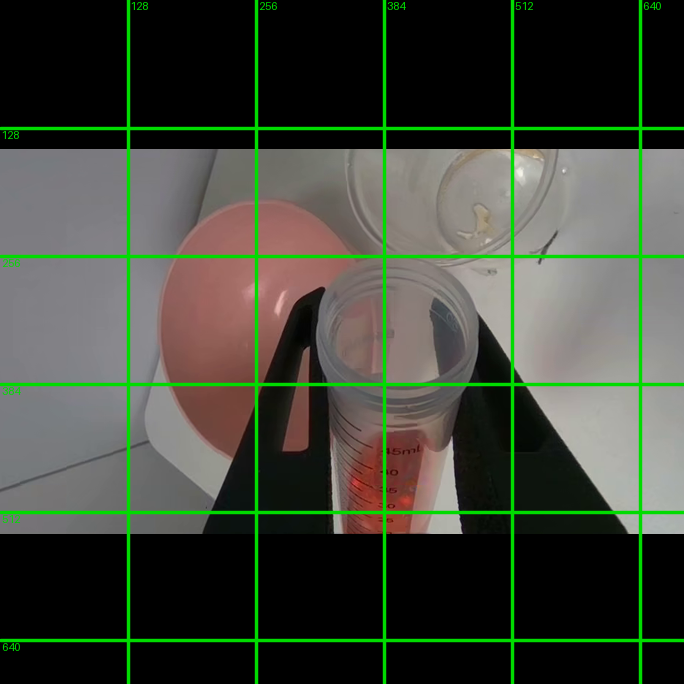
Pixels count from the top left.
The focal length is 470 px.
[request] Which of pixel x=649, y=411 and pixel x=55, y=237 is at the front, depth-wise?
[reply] Pixel x=649, y=411
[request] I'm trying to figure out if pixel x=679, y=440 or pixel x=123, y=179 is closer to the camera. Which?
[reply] Pixel x=679, y=440
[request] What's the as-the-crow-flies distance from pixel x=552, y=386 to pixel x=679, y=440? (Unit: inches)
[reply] 2.5in
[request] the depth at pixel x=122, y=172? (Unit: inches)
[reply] 11.8in
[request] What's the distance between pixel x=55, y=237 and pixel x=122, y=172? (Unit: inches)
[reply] 2.3in
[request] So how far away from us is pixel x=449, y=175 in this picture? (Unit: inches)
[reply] 10.8in
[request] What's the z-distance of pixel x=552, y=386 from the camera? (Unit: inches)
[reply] 10.4in
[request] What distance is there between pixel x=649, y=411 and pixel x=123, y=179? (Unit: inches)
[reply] 13.4in
